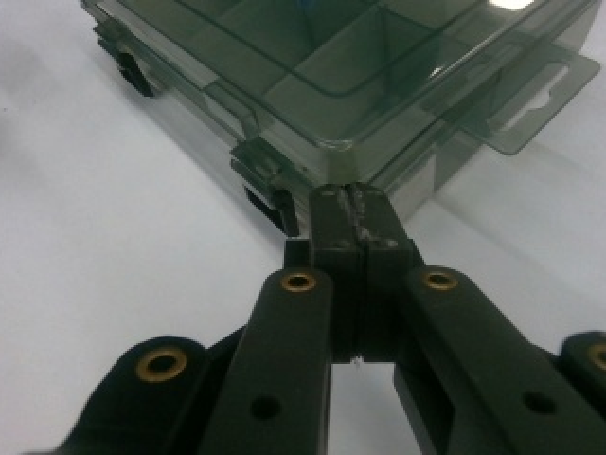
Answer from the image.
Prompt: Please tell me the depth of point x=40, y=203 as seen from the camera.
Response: around 197 mm

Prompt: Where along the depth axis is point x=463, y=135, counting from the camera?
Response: around 127 mm

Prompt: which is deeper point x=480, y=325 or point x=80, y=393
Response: point x=80, y=393

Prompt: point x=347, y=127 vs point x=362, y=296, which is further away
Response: point x=347, y=127

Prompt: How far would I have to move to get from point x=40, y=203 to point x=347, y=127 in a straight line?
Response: around 148 mm

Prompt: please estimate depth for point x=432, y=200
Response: around 148 mm

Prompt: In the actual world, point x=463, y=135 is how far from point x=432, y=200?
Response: around 28 mm

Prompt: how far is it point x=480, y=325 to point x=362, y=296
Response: around 24 mm

